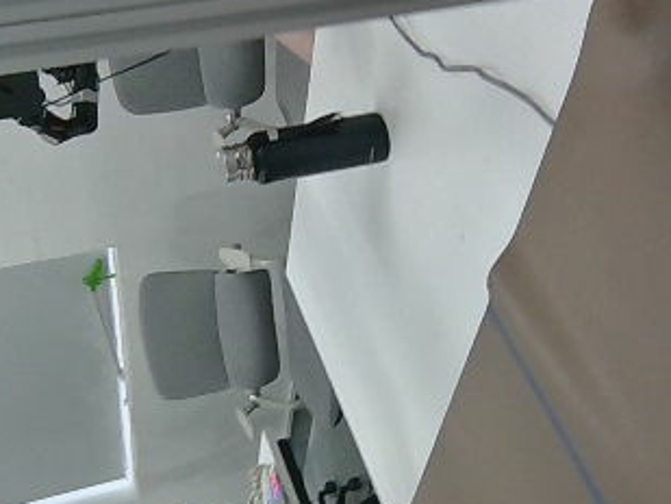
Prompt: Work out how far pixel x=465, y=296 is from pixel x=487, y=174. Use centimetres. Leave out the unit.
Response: 17.7

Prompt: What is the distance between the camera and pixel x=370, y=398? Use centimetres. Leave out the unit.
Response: 162.4

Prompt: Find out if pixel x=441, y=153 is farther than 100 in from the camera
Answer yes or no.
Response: no

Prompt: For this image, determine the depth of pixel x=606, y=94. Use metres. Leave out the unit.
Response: 0.707

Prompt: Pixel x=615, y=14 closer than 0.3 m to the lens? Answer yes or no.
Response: no

